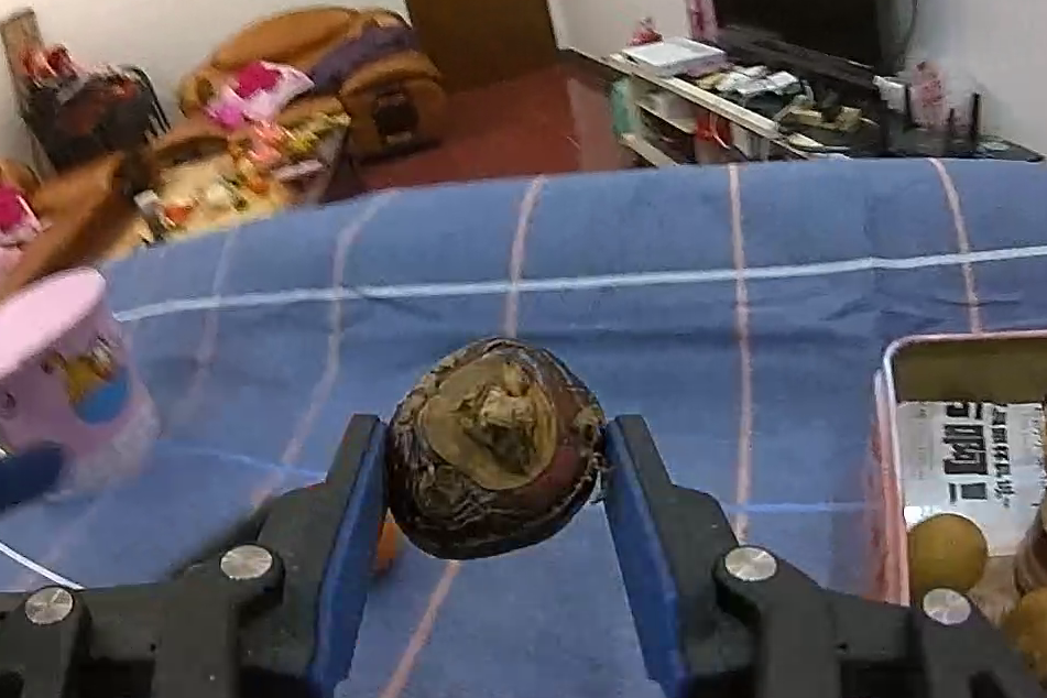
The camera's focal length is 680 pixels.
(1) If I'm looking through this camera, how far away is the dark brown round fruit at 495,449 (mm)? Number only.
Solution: 106
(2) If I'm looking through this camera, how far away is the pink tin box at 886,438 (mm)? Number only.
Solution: 151
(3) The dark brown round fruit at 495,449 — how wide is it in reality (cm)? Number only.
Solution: 4.1
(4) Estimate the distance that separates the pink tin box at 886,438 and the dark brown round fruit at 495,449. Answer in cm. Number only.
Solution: 11.3
